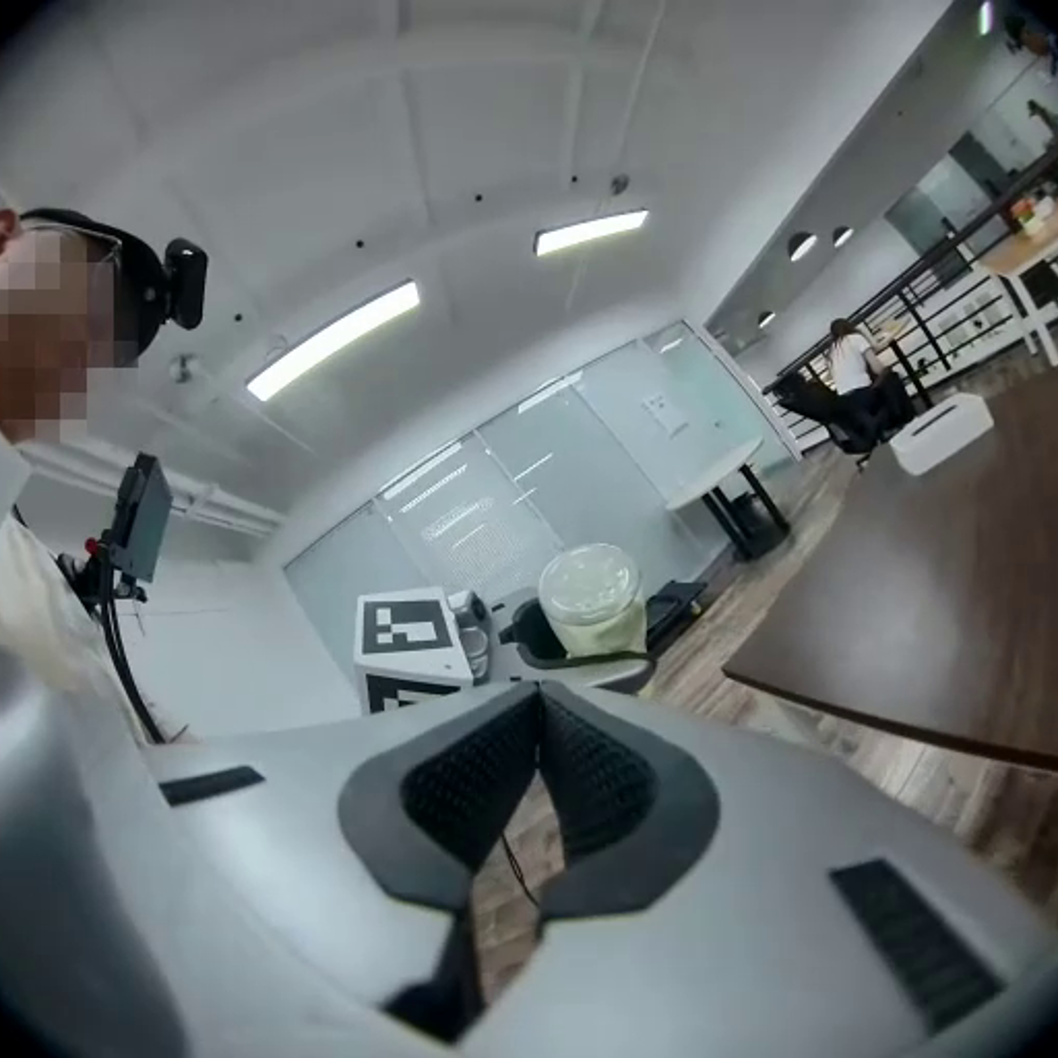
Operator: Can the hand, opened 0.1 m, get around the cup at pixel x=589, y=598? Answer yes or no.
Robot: yes
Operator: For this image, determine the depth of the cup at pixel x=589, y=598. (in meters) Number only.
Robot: 0.183
